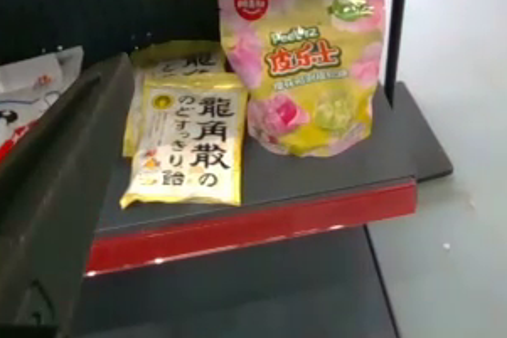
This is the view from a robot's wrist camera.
Can you estimate how wide the yellow packet at [187, 160] actually is?
Answer: Something like 0.119 m.
